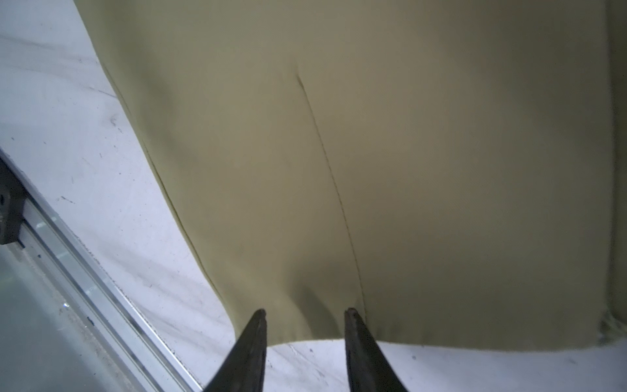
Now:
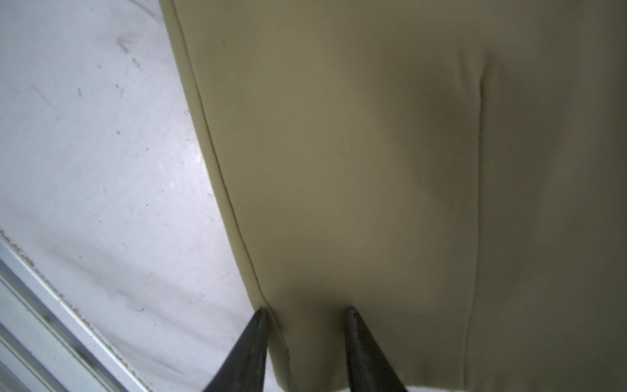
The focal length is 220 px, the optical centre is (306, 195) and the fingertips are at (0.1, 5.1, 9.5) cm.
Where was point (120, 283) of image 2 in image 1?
[138, 269]
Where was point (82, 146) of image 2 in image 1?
[107, 186]
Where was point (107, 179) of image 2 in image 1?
[120, 203]
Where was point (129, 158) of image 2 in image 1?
[127, 188]
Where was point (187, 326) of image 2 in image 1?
[175, 295]
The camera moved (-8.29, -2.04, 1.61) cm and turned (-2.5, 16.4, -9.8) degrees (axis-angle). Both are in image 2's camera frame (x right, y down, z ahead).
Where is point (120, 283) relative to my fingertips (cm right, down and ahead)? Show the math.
Match in image 1: (138, 269)
Lens distortion: small
Without the rotation = (138, 269) rotated by (2.5, -16.4, 9.8) degrees = (-5, 236)
Shift in x = -5 − 120 = -125 px
Pixels from centre = -5 − 306 = -311 px
Depth = (focal length × move right − pixels from centre × move ahead) / shift = (220 × (-8.29) − (-311) × 1.61) / (-125) = (-1823.8 − (-500.71)) / (-125) = -1323.09 / (-125) = 10.6 cm
Right of the camera ≈ -9.0 cm
Down from the camera ≈ 4.0 cm
From the fingertips = (right, down, depth) − fingertips = (-9.0, 4.0, 10.6) − (0.1, 5.1, 9.5) = (-9.1, -1.1, 1.1) cm
Would the fingertips close on that exact spot? no
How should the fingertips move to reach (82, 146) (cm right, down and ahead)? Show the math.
Match in image 1: (107, 186)
Lens distortion: small
Without the rotation = (107, 186) rotated by (2.5, -16.4, 9.8) degrees = (-47, 115)
Shift in x = -47 − 82 = -129 px
Pixels from centre = -47 − 306 = -353 px
Depth = (focal length × move right − pixels from centre × move ahead) / shift = (220 × (-8.29) − (-353) × 1.61) / (-129) = (-1823.8 − (-568.33)) / (-129) = -1255.47 / (-129) = 9.7 cm
Right of the camera ≈ -9.9 cm
Down from the camera ≈ -2.0 cm
From the fingertips = (right, down, depth) − fingertips = (-9.9, -2.0, 9.7) − (0.1, 5.1, 9.5) = (-10.0, -7.1, 0.2) cm
Would the fingertips close on that exact spot? no
